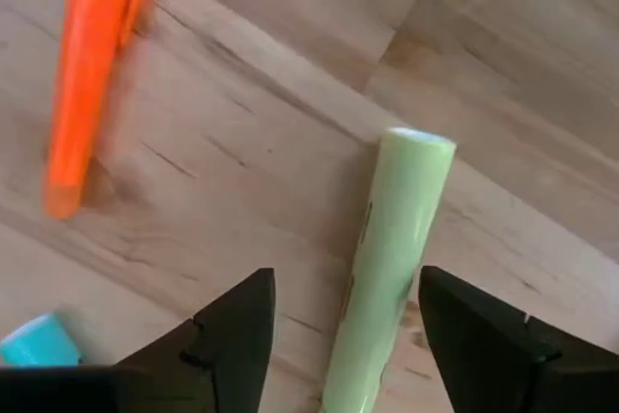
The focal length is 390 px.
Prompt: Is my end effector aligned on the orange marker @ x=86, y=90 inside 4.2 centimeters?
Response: no

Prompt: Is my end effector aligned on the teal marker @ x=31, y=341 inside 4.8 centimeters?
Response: no

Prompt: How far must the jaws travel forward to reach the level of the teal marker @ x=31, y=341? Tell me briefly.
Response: Close to 0.8 centimeters.

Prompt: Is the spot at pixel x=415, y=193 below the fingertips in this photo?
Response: No.

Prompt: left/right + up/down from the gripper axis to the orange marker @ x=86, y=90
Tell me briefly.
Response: Go 7.2 centimeters left and 5.1 centimeters up.

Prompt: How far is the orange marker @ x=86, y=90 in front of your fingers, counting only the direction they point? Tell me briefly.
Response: About 1.3 centimeters along the axis.

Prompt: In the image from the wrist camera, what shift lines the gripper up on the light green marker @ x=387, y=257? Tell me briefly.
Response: Go 0.9 centimeters right and 0.7 centimeters up.

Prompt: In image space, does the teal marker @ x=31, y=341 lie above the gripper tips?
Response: No.

